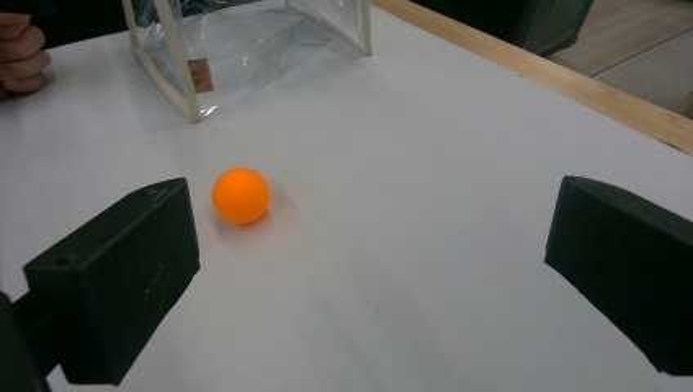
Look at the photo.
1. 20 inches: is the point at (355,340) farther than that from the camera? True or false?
False
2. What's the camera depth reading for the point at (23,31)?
Approx. 14.2 inches
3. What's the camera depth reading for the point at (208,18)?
Approx. 20.2 inches
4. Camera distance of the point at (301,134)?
Approx. 13.1 inches
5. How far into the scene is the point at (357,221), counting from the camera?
Approx. 10.3 inches
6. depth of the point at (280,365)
Approx. 7.6 inches
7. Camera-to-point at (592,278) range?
Approx. 3.0 inches
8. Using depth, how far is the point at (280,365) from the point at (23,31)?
Approx. 16.8 inches
